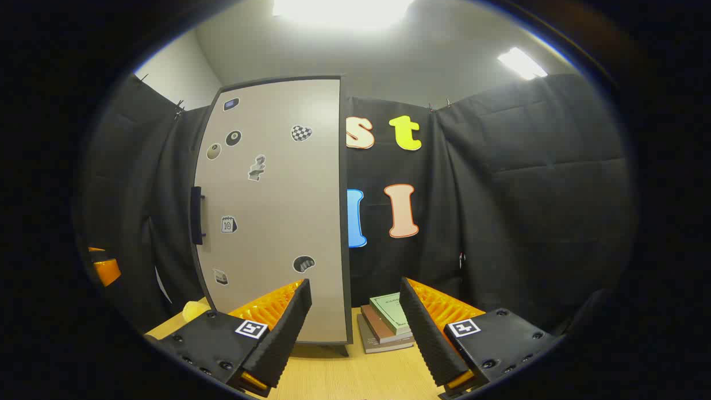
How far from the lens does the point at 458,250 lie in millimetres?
764

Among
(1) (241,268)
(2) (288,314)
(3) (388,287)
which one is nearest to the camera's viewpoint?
(2) (288,314)

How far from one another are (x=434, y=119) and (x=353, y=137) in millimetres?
543

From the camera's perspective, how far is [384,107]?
1.045 metres

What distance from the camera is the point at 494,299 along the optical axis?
508 mm

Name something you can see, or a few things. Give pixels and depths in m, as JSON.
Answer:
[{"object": "books", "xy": [391, 322], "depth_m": 0.483}]

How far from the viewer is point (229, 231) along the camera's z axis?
325mm

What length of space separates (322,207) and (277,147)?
0.174 meters

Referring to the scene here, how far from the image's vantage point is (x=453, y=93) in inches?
41.20

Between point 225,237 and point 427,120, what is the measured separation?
128.6cm

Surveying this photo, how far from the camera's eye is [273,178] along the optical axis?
34.6cm

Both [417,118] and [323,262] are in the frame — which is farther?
[417,118]

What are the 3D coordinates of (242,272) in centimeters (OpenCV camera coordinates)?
(-25.0, 17.8, 32.3)

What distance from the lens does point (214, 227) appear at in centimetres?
31.9

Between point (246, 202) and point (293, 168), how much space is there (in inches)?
5.05

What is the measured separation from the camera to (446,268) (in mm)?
791

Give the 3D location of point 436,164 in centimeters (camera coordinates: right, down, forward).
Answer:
(45.0, -22.6, 94.3)

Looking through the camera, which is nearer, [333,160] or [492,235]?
[333,160]
